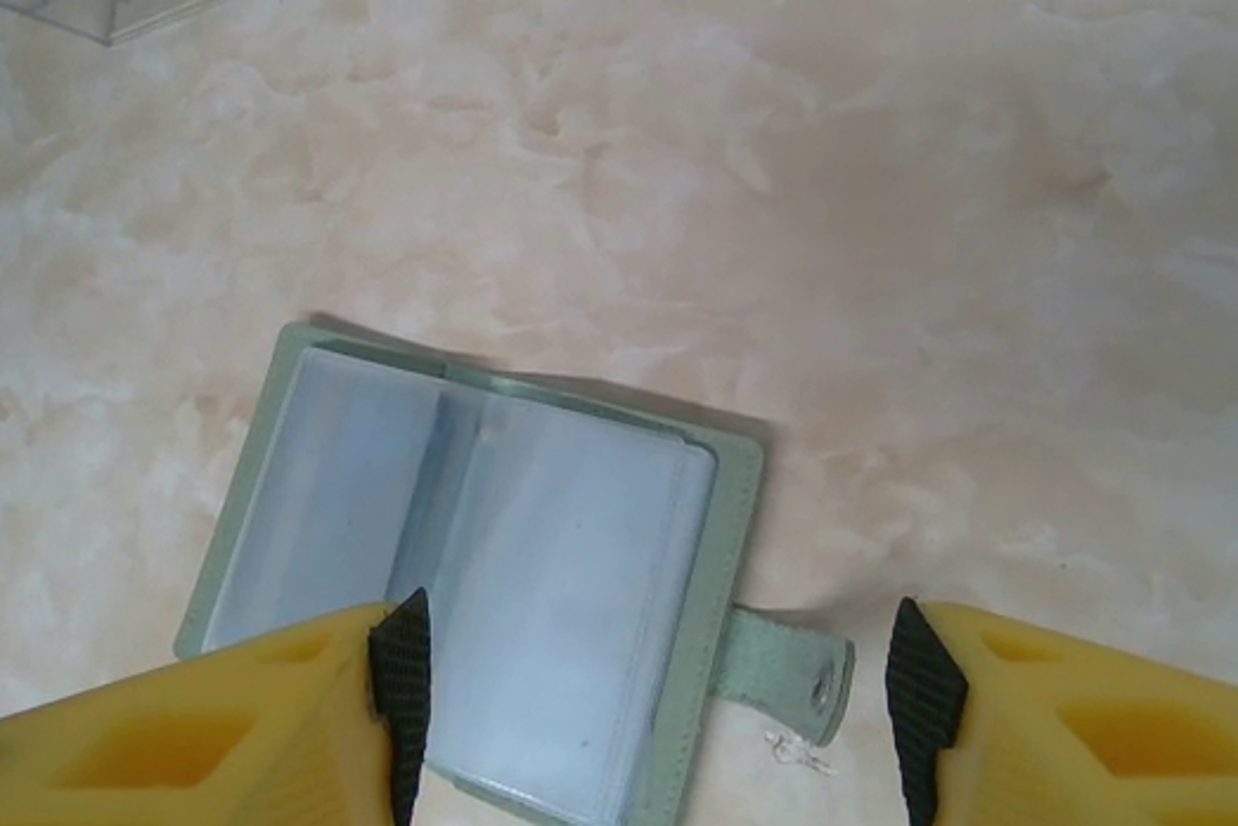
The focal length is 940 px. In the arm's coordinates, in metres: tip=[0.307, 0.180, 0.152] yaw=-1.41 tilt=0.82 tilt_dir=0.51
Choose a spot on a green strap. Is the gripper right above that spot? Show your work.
Green strap: at (784, 670)
Where the gripper would land: (860, 616)
Error right in the picture ≈ -0.018 m
Error up in the picture ≈ -0.012 m
Picture right, in the arm's axes = (cos(yaw), sin(yaw)) = (cos(-1.41), sin(-1.41)) = (0.160, -0.987)
Picture up, in the arm's axes = (-sin(yaw), cos(yaw)) = (0.987, 0.160)
Move = error right · picture right + error up · picture up = -0.018 · (0.160, -0.987) + (-0.012) · (0.987, 0.160) = (-0.015, 0.016) m
Goal = tip + move = (0.307, 0.180) + (-0.015, 0.016) = (0.292, 0.196) m
Distance to move = √((-0.015)² + 0.016²) = 0.022 m
Lined up (within 0.02 m)? 0.022 ≥ 0.02, so no
